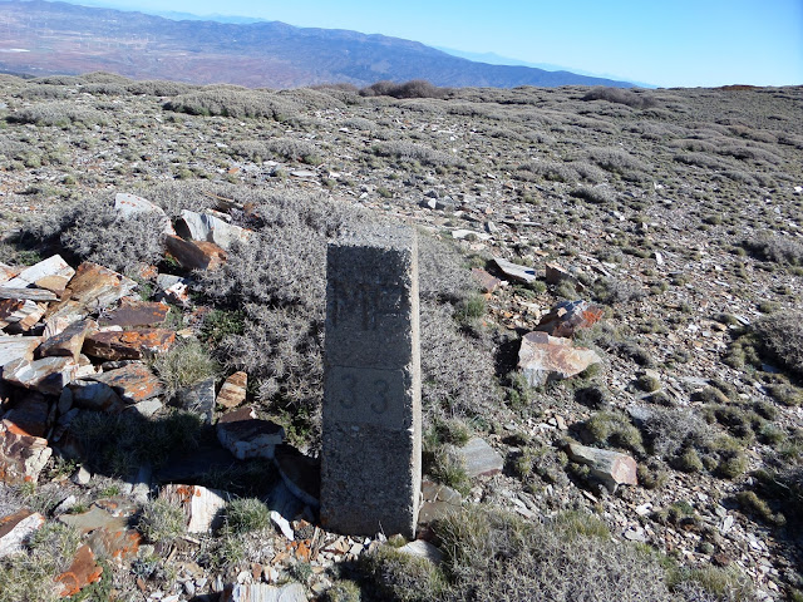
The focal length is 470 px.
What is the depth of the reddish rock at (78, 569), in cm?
287.5
